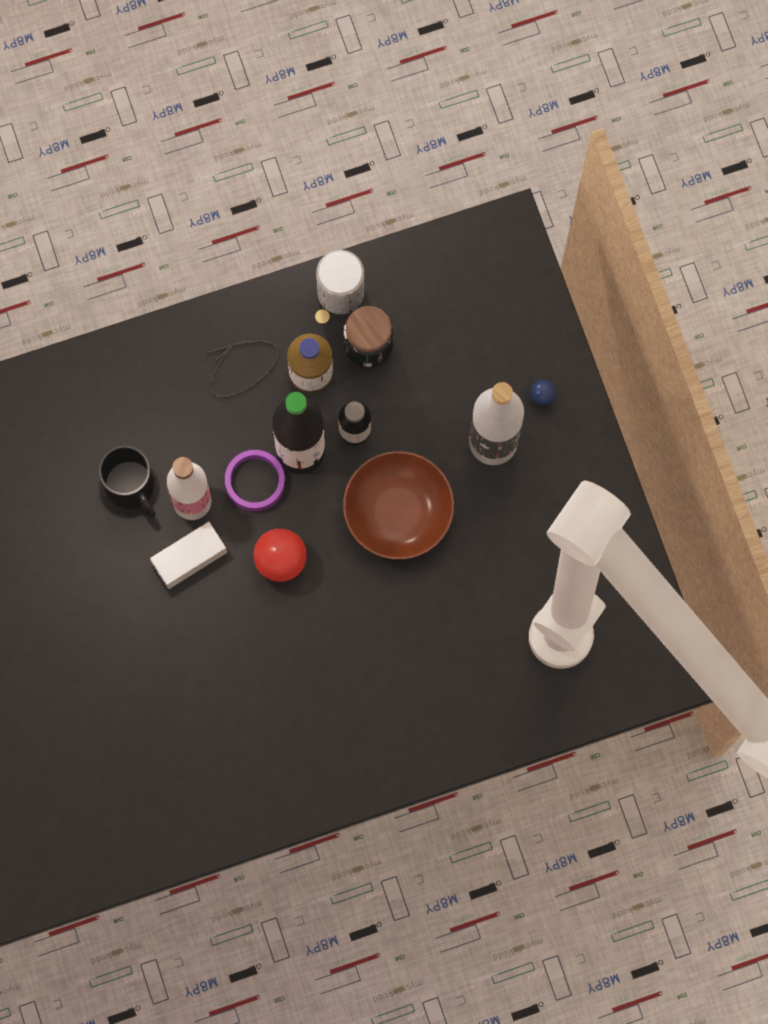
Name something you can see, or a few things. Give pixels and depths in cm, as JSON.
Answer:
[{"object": "can", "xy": [340, 282], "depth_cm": 437.4}, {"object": "ball", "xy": [543, 392], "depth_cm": 441.1}]

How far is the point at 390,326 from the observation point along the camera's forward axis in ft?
14.340

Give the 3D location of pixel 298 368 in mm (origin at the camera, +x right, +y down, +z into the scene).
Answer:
(-131, -221, 4348)

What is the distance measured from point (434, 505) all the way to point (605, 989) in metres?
1.176

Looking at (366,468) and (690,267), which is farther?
(690,267)

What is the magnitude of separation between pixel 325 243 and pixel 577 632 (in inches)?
59.17

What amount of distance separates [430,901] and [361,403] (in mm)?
1187

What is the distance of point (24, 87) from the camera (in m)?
5.484

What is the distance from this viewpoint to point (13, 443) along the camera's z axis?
4429 mm

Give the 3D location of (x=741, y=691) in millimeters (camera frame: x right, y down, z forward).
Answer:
(466, 234, 3685)

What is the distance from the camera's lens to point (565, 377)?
445.8 cm

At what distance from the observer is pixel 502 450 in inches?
170.74

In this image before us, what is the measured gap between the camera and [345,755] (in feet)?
14.193

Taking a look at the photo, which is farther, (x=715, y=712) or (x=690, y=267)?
(x=690, y=267)

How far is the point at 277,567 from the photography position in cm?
431.9

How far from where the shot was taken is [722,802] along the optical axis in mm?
5192

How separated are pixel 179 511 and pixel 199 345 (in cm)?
28.0
